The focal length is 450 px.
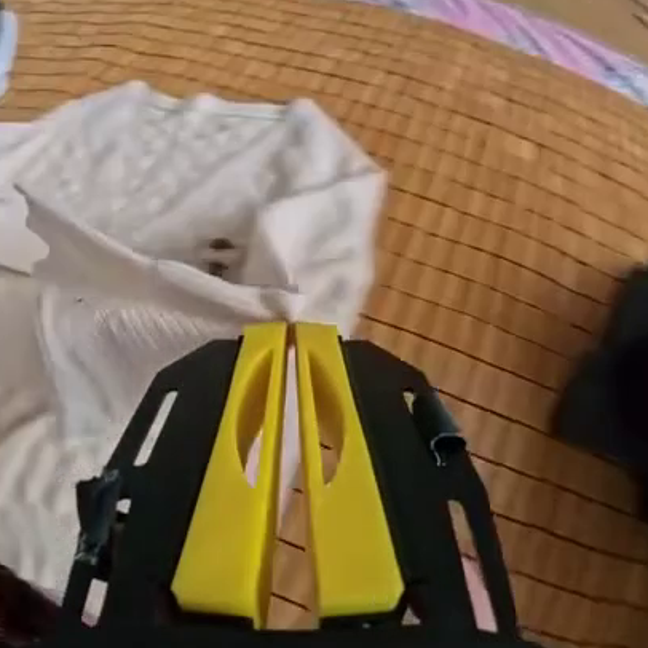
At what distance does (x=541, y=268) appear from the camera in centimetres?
41.3

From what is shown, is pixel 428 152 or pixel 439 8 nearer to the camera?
pixel 428 152

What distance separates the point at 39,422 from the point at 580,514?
1.460 ft

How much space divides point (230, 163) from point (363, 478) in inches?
16.92

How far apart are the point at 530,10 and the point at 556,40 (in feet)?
0.35

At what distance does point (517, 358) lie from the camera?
0.37m

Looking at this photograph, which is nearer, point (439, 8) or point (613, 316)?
point (613, 316)

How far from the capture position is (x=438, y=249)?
1.360 ft

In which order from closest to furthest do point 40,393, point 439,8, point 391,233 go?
point 40,393, point 391,233, point 439,8

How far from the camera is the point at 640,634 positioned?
0.902ft

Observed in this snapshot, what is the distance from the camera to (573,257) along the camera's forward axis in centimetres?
42.3

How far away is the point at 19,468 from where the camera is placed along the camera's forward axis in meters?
0.29

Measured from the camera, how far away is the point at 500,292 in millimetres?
398

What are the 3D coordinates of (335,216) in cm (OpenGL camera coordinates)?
(1.2, 10.2, -41.7)

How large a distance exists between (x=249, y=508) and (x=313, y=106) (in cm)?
50.4

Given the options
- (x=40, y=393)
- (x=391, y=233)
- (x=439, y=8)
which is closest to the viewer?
(x=40, y=393)

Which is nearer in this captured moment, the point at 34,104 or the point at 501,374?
the point at 501,374

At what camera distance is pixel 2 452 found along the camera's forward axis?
0.968ft

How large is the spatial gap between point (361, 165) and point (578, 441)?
0.34 meters

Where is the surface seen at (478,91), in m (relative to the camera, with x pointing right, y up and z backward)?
(0.206, 0.303, -0.526)

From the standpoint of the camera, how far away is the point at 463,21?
2.007ft

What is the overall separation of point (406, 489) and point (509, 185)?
463 mm

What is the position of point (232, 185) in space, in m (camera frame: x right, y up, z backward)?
(-0.091, 0.139, -0.430)
